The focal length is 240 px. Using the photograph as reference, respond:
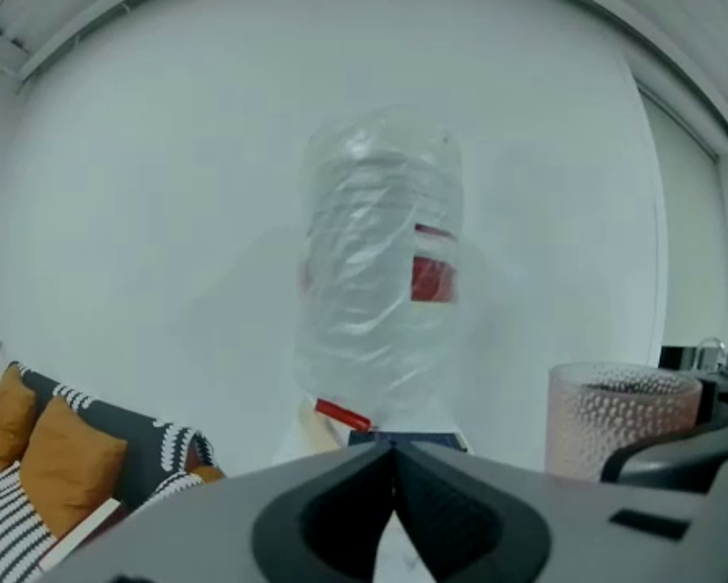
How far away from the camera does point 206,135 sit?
62.8cm

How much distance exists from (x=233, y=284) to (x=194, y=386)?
312 mm

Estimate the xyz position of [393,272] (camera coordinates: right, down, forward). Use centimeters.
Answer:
(3.6, -2.3, 30.1)

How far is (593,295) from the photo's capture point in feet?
1.85

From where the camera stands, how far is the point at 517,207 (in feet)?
1.89

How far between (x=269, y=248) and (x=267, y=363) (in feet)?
0.94

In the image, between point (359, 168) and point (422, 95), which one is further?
point (422, 95)

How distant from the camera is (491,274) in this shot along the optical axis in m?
0.57

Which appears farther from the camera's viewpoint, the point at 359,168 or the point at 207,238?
the point at 207,238

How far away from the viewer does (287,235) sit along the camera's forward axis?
1.962ft

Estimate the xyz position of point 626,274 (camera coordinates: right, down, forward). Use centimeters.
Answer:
(88.3, -8.9, 56.8)

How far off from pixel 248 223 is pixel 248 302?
196 millimetres

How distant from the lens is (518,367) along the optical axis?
0.56 meters

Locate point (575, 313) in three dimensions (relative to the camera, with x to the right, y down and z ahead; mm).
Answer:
(616, 50, 563)

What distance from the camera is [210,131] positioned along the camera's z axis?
62.8cm

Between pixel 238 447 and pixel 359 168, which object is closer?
pixel 359 168

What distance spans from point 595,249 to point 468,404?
2.054 ft

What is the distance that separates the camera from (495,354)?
0.56 meters

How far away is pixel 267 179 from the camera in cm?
60.8

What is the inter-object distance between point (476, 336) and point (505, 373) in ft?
0.46

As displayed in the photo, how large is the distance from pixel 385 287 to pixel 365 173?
147 millimetres
